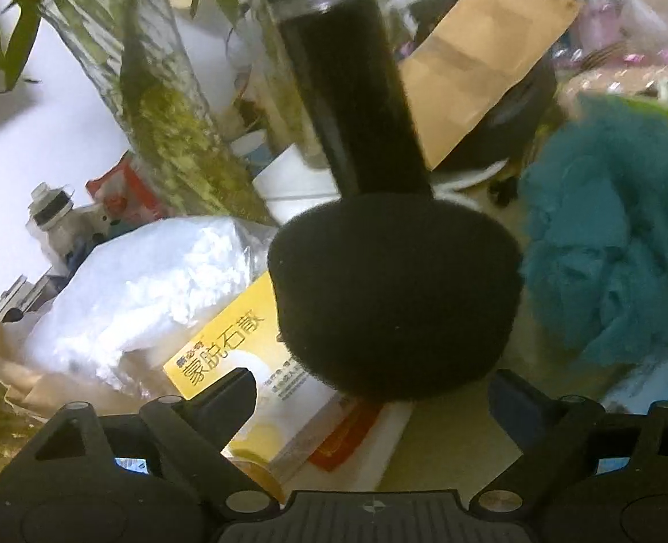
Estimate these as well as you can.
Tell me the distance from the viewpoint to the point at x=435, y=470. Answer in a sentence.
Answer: The camera sees the point at x=435, y=470 at a depth of 7.2 inches.
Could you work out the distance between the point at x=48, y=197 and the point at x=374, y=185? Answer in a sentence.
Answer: The Euclidean distance from the point at x=48, y=197 to the point at x=374, y=185 measures 20.3 inches.
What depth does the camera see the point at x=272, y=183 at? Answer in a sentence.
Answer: Along the camera's viewing axis, the point at x=272, y=183 is 20.0 inches out.
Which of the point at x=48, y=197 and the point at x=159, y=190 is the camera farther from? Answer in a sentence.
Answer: In terms of distance to the camera, between the point at x=48, y=197 and the point at x=159, y=190 the larger belongs to the point at x=48, y=197.
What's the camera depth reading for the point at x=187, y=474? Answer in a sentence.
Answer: As far as I can tell, the point at x=187, y=474 is 2.6 inches from the camera.
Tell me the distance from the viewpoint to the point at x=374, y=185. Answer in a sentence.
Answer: The point at x=374, y=185 lies at roughly 10.6 inches from the camera.
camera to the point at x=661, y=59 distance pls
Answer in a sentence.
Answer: The point at x=661, y=59 lies at roughly 14.2 inches from the camera.
